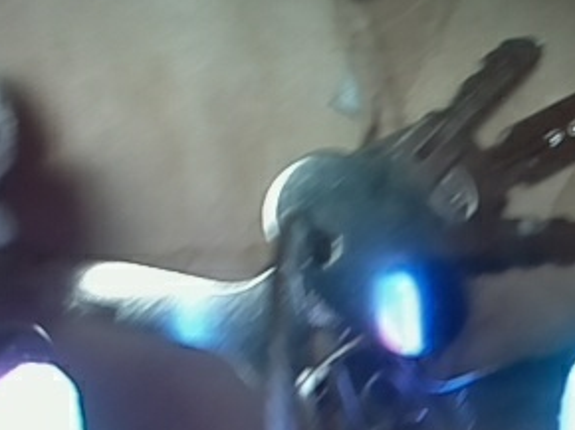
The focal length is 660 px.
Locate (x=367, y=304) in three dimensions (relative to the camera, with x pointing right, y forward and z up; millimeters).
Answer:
(11, 94, -13)

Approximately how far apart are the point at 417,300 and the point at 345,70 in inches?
1.41

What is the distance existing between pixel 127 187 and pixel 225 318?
25mm

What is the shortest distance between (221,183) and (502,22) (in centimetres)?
5.0

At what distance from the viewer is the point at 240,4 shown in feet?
0.33

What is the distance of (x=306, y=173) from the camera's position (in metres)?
0.09

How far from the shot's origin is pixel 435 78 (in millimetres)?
98

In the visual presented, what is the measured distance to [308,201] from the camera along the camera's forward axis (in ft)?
0.31

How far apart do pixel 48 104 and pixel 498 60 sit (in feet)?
0.23

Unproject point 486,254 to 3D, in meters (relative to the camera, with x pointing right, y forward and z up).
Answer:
(0.030, 0.099, -0.006)

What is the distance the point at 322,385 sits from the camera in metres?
0.10

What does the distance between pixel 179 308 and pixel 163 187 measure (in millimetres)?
19

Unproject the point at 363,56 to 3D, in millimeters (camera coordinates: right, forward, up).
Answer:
(11, 95, 23)

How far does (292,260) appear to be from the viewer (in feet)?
0.31

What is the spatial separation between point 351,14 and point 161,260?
0.154ft

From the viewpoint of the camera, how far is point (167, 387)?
102mm

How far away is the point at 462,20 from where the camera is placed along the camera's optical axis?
3.83 inches

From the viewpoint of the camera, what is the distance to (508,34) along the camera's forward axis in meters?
0.10
